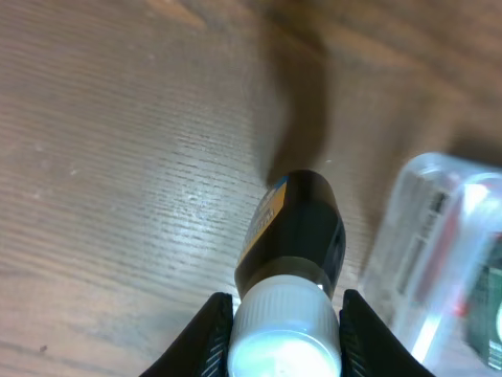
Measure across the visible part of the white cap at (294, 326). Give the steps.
Actual span ~ 2.4 cm
Edge pixels: (233, 326), (337, 326)
Span in the image = 337 - 233 = 104 px
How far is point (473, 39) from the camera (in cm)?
19.1
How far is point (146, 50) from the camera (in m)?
0.188
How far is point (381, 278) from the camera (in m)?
0.200
